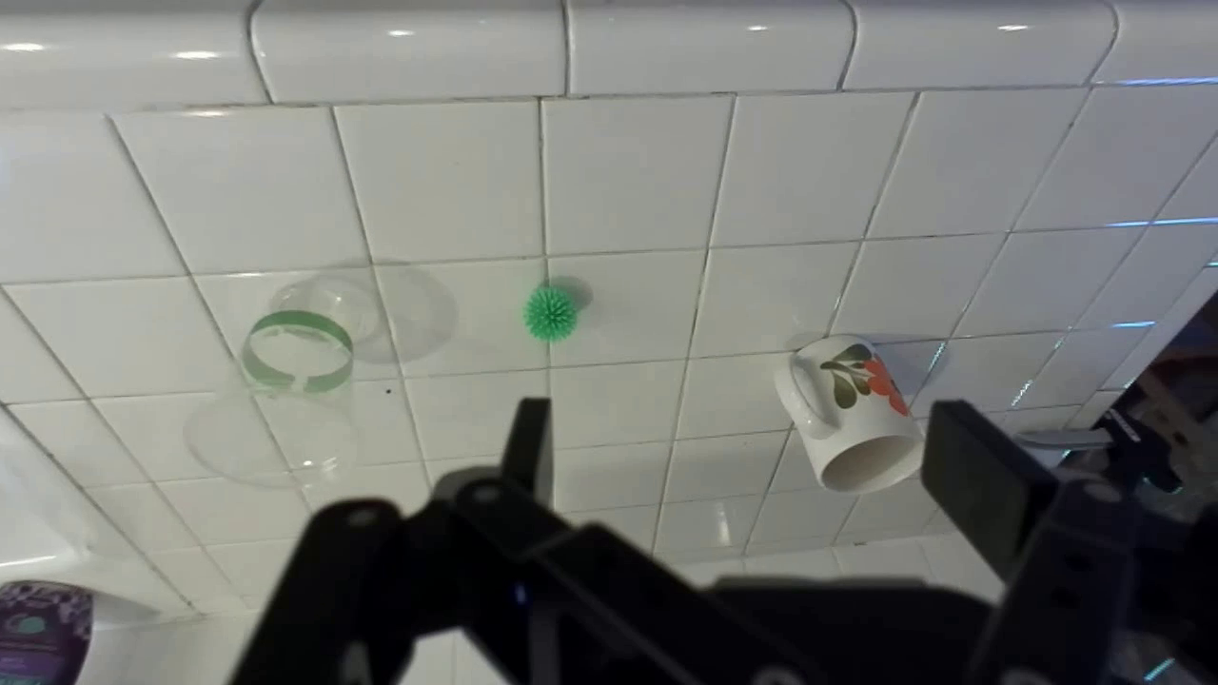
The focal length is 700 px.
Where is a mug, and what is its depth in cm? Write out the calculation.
Position in the image: (839, 393)
Edges: (817, 342), (884, 487)
Apparent span = √((884 - 817)² + (487 - 342)²) = 160 px
Physical span ≈ 13.1 cm
Depth = focal length × physical span / apparent span = 700 × 13.1 / 160 = 57.3 cm
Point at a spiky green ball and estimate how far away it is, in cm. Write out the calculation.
Position in the image: (552, 305)
Edges: (524, 313), (576, 313)
Apparent span = 576 - 524 = 52 px
Physical span ≈ 3.6 cm
Depth = focal length × physical span / apparent span = 700 × 3.6 / 52 = 48.5 cm
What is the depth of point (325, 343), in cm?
48.0
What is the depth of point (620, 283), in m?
0.49
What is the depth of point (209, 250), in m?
0.43
